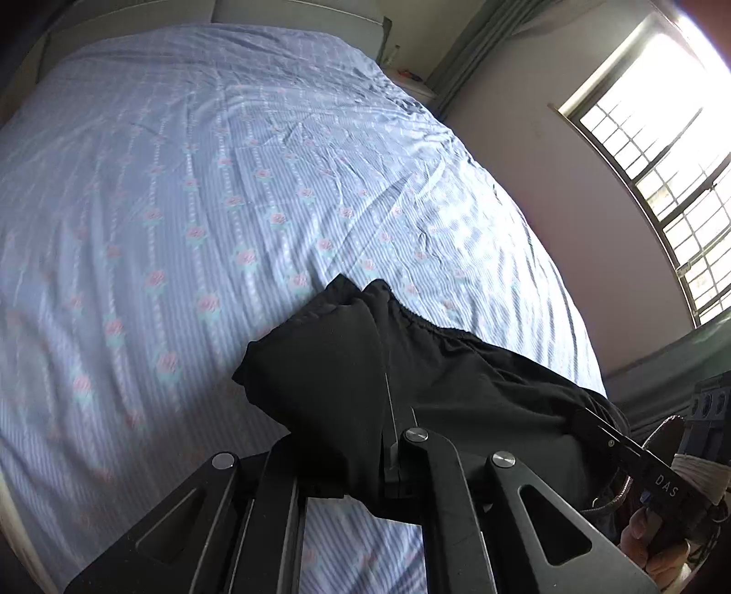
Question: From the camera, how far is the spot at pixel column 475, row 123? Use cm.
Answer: 144.7 cm.

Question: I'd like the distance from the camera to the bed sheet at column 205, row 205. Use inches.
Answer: 11.5 in.

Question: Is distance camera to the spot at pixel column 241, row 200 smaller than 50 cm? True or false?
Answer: True.

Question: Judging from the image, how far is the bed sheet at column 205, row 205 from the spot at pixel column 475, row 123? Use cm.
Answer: 185.9 cm.

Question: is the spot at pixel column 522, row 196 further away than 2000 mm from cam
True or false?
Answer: False.

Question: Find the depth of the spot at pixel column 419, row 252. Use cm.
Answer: 41.9 cm.

